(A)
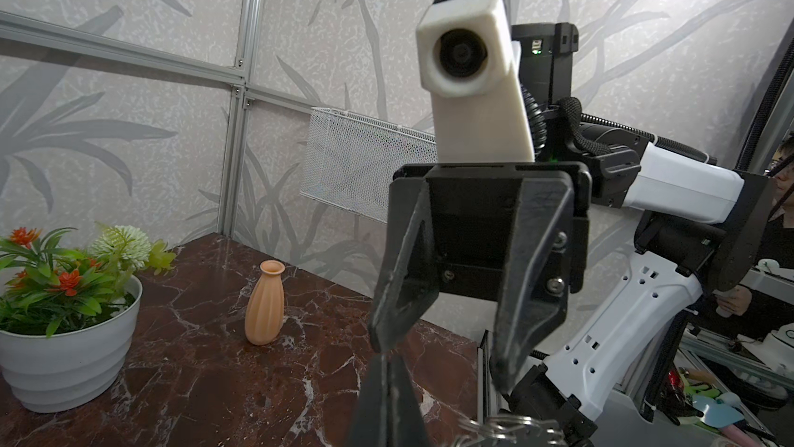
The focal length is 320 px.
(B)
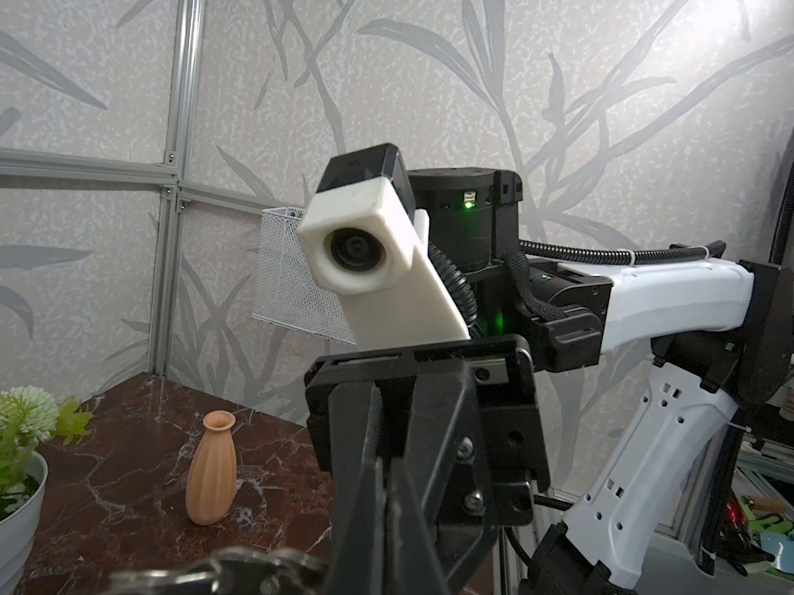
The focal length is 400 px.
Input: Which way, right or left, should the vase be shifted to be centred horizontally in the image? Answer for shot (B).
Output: right
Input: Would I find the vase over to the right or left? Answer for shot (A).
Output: left
